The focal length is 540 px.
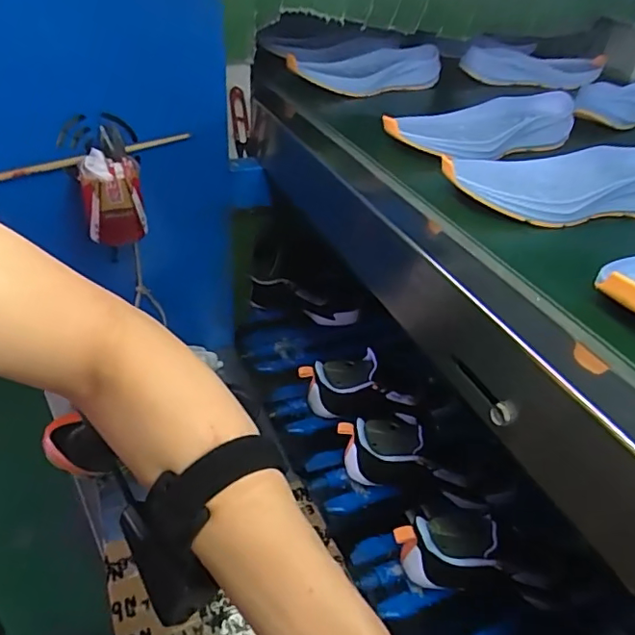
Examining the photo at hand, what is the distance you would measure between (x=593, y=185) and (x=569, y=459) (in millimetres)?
265

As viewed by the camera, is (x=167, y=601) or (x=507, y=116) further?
(x=507, y=116)

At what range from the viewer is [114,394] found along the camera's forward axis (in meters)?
0.285

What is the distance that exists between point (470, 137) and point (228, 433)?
43.7cm

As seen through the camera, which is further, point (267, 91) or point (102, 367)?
point (267, 91)

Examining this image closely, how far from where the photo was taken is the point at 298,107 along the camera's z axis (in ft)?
2.347

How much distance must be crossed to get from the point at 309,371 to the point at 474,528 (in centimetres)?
31.1

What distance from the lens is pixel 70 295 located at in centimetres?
27.9

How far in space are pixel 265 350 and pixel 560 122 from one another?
54.9cm

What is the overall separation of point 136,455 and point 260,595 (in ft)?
0.318

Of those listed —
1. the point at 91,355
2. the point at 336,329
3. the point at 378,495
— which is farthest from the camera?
the point at 336,329

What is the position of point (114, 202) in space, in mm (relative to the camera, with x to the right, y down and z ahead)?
(-225, -127, 593)

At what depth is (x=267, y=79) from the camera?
795mm

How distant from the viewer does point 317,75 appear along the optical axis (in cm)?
72.2

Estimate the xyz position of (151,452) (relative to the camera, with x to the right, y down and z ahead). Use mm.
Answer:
(-88, 72, 285)

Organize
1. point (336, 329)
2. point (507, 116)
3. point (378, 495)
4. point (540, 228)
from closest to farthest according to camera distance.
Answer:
point (540, 228) → point (507, 116) → point (378, 495) → point (336, 329)

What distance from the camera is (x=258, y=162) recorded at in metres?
0.736

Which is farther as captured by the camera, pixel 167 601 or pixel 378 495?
pixel 378 495

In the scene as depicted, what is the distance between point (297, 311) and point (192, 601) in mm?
700

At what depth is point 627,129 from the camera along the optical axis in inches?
27.75

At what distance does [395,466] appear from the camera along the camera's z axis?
2.247 feet

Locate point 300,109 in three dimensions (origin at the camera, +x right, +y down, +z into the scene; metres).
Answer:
(-0.022, -0.276, 0.708)

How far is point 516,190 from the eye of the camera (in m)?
0.461
